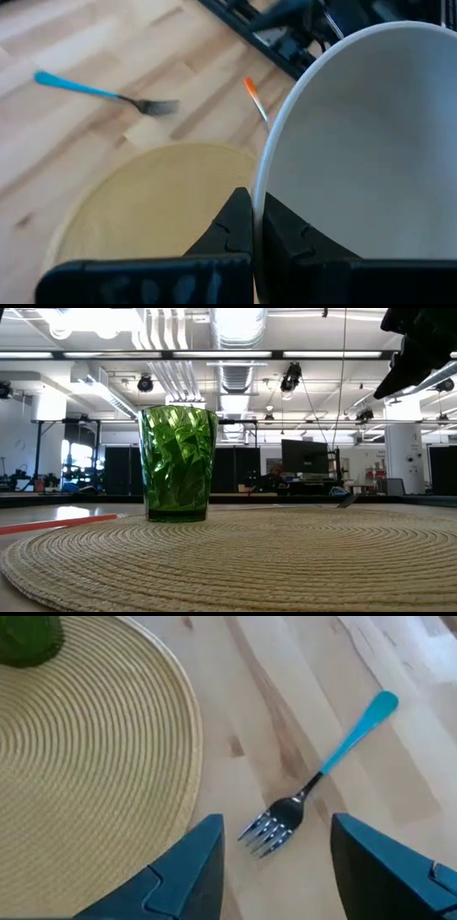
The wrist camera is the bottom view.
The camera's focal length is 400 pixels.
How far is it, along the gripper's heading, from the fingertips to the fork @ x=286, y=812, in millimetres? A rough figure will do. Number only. 174
